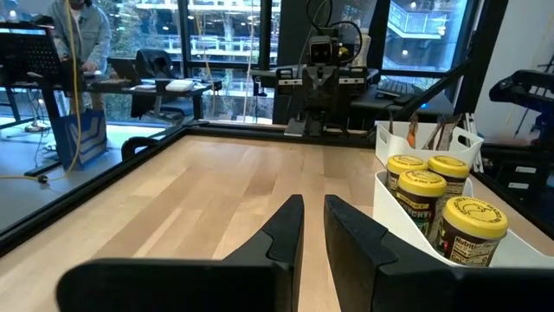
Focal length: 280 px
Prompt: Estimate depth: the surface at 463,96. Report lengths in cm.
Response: Depth: 67.2 cm.

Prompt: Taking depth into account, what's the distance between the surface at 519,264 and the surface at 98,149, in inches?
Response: It's about 124.7 in.

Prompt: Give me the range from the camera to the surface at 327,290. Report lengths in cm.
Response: Its depth is about 30.4 cm.

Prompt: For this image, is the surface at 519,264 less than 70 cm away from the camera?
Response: Yes.

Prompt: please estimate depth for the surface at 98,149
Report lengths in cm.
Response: Close to 272.1 cm.

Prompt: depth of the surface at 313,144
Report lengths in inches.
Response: Estimated at 29.9 in.

